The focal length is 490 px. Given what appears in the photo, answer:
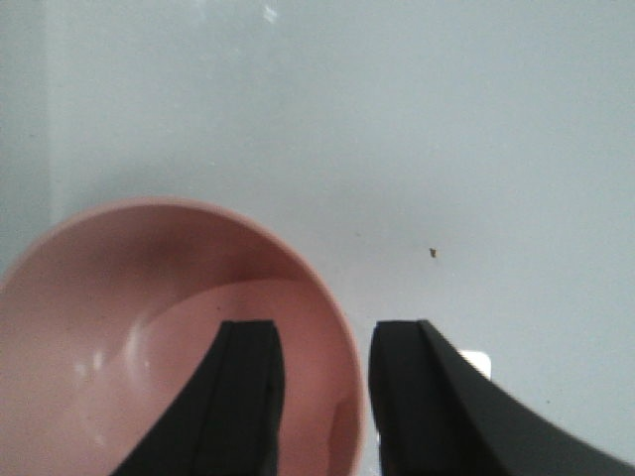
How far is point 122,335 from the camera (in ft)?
0.664

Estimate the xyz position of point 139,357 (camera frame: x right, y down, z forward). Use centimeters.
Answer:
(-7.4, 5.5, 20.7)

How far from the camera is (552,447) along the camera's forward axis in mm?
68

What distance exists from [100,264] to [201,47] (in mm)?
105

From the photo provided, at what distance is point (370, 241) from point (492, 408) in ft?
0.453

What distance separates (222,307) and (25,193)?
108 millimetres

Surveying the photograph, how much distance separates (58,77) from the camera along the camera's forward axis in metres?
0.226

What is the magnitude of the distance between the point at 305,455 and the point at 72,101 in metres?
0.183

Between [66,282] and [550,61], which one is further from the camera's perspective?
[550,61]

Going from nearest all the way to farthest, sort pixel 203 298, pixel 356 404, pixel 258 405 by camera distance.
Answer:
pixel 258 405 → pixel 356 404 → pixel 203 298

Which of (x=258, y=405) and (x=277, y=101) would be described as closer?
(x=258, y=405)

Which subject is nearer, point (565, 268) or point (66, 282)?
point (66, 282)

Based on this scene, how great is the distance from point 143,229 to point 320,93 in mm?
95

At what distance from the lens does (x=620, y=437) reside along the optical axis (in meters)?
0.210

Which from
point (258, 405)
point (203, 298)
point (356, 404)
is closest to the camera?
point (258, 405)

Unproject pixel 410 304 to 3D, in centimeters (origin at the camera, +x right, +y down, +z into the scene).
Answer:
(4.2, 3.4, 21.4)

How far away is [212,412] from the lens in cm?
8.0

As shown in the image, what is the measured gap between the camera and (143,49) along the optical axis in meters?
0.222

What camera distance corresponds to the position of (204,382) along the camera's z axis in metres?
0.088

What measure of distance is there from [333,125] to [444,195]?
0.189 feet

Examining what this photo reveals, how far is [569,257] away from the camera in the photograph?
0.696 feet

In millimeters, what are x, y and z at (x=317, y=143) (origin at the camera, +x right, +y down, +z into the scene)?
(1, -37, 214)

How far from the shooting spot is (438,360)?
92mm
